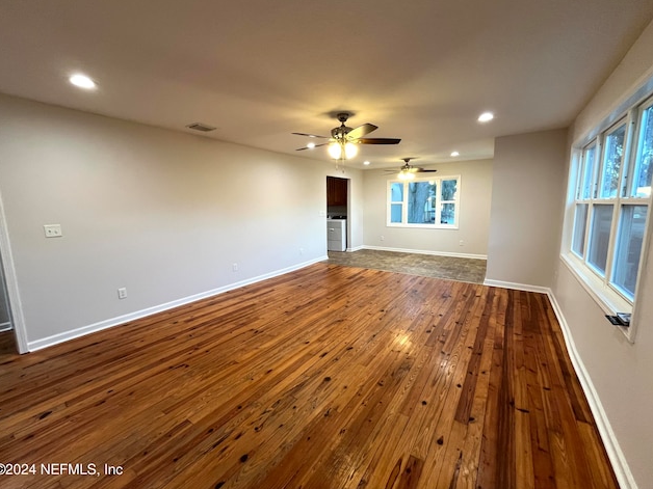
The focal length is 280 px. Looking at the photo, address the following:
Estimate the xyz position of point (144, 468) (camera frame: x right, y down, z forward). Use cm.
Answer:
(-100, 123, 153)

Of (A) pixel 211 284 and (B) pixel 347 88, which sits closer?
(B) pixel 347 88

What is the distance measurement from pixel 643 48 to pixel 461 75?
3.21ft

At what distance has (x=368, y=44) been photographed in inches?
68.5

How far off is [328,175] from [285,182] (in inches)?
64.1

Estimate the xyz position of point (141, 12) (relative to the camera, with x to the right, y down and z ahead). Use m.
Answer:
(-0.97, -1.22, 1.46)

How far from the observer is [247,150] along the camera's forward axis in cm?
473

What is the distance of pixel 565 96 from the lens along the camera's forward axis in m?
2.63

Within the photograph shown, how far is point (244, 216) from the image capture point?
4802mm

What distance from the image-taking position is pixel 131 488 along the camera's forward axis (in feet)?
4.67

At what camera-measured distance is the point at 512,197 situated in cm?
427

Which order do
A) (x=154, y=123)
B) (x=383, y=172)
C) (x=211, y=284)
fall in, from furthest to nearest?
(x=383, y=172) → (x=211, y=284) → (x=154, y=123)

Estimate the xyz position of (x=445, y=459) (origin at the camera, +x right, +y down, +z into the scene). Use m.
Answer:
(0.66, 1.20, 1.56)

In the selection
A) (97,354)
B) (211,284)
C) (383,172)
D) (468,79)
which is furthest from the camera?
(383,172)

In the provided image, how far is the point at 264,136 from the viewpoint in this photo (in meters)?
4.06

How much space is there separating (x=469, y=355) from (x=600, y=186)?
6.46 ft

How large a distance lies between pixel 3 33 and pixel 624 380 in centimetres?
403

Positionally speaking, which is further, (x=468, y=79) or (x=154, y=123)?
(x=154, y=123)

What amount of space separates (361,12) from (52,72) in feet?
7.61

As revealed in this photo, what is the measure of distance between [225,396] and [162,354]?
3.33ft

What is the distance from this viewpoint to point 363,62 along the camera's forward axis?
6.45 ft

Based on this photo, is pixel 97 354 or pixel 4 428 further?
pixel 97 354

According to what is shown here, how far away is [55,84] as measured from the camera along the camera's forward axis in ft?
7.52
